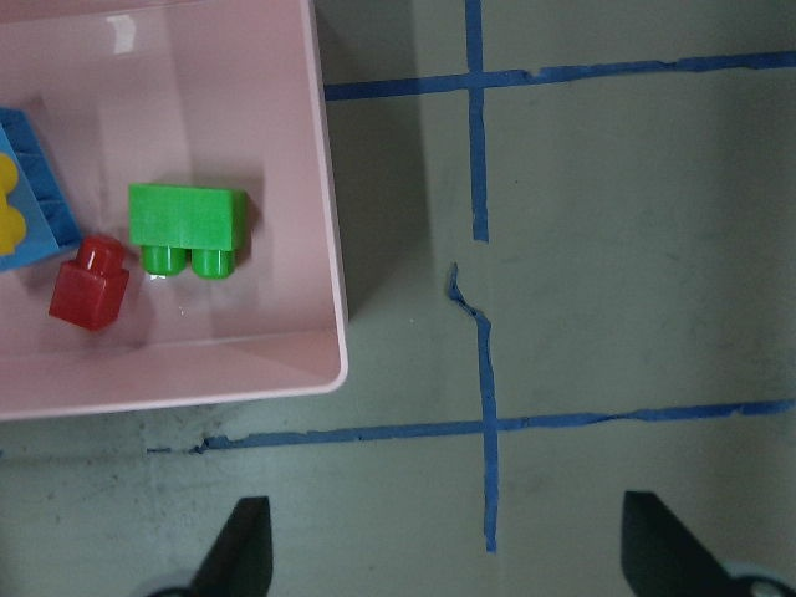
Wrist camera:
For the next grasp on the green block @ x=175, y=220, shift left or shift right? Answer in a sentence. In the photo, the green block @ x=175, y=220 is found to the left of the gripper.
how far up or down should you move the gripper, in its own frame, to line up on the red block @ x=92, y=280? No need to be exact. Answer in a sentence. For the arm to point straight at the red block @ x=92, y=280, its up/down shift in gripper coordinates is 5 cm up.
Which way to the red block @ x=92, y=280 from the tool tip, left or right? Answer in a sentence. The red block @ x=92, y=280 lies to the gripper's left.
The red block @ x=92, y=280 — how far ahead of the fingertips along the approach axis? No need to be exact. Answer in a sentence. The red block @ x=92, y=280 lies ahead of the gripper tips, along the gripper axis, by 21 cm.
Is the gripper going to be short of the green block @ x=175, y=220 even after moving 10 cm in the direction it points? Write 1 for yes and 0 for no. 1
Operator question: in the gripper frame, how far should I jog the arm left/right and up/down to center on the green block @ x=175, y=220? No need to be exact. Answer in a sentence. Aligning the claw with the green block @ x=175, y=220 in the tool frame takes 15 cm to the left and 8 cm up.
